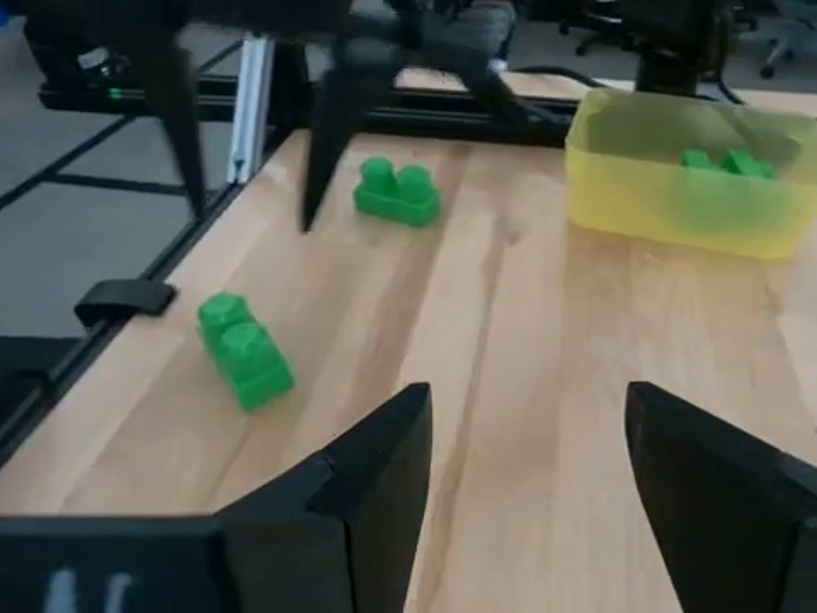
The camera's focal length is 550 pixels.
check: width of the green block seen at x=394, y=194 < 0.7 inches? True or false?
False.
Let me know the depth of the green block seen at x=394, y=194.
Around 0.430 metres.
